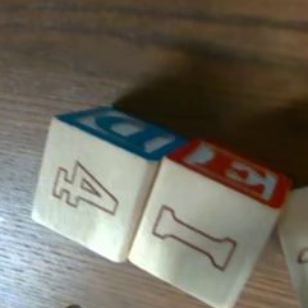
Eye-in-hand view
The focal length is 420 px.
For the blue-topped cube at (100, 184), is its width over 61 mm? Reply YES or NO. NO
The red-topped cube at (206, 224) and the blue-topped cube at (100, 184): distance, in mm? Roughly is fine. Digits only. 29
